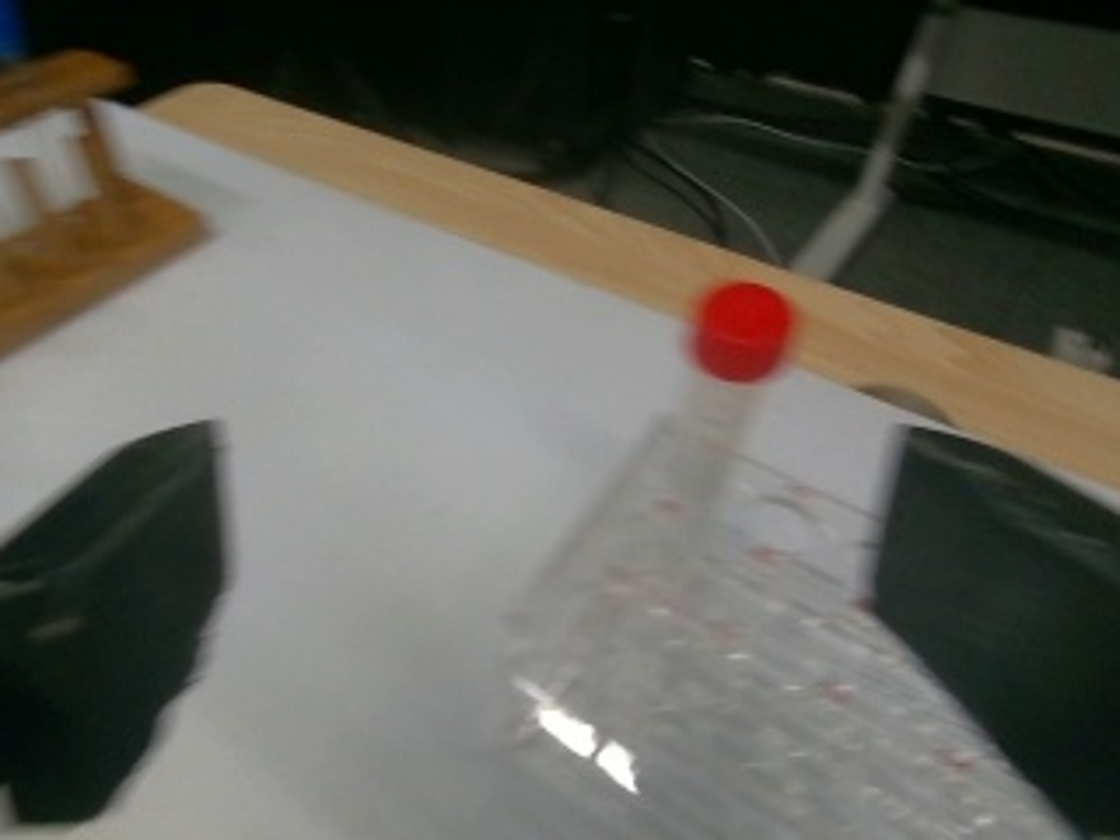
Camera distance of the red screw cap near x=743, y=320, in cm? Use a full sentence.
Looking through the camera, the red screw cap near x=743, y=320 is about 15.2 cm away.
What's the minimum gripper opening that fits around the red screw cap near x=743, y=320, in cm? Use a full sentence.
In reality, the red screw cap near x=743, y=320 is 1.7 cm wide.
